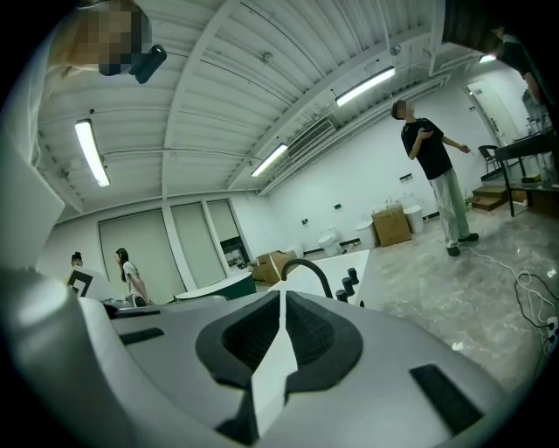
Prompt: please estimate depth for pixel (307, 199)
Response: 377 centimetres

Prompt: Which has the larger depth value, pixel (357, 162) or pixel (330, 269)?
Response: pixel (357, 162)

Prompt: Depth of pixel (235, 186) minus depth of pixel (184, 275)?
Response: 134 centimetres

Prompt: How far into the scene is pixel (392, 143), counting from the camera?
Response: 208 centimetres

Prompt: Estimate the camera's range to pixel (326, 288).
Response: 41 centimetres

